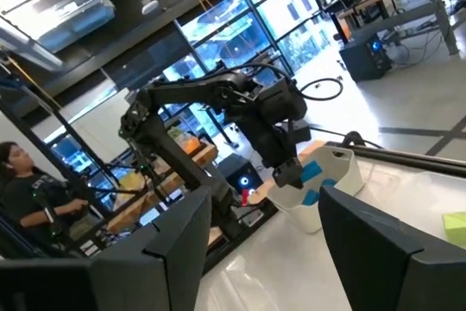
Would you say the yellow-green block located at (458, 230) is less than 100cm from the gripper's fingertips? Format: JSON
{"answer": true}

